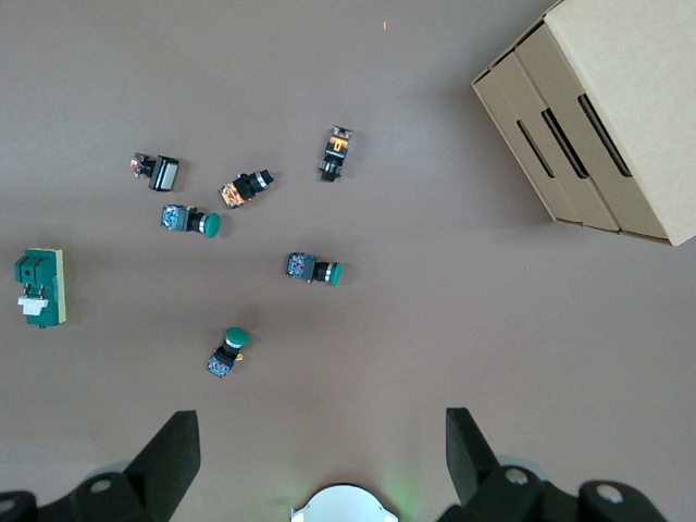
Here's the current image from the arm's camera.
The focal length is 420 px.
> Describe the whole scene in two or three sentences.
Several small parts that look like electrical switches lie scattered on a plain grey surface, with a larger teal and white part off to the left. A beige box-like object with dark slots sits in the upper right corner. Two black gripper fingers reach in from the bottom edge.
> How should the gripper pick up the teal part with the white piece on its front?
Grip it gently by the sides of its body and avoid pressing on the white piece.
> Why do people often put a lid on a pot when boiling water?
A lid keeps heat in, so the water boils faster.
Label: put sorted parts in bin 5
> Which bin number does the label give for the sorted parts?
Bin 5
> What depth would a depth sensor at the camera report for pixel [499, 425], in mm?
702 mm
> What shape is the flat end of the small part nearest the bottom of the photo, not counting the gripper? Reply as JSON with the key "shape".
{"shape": "round"}
